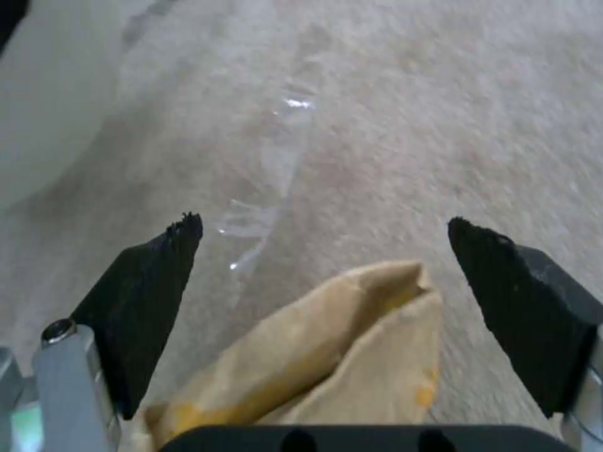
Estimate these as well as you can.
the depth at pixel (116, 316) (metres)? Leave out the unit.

0.073

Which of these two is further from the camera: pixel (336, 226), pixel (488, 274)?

pixel (336, 226)

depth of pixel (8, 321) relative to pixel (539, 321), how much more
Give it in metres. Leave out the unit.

0.178

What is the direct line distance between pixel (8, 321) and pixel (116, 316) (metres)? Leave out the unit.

0.281

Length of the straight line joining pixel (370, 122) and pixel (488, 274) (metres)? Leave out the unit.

0.246

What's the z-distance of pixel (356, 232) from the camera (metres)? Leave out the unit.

0.265

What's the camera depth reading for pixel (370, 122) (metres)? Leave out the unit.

0.327

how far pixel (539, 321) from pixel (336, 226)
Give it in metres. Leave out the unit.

0.192

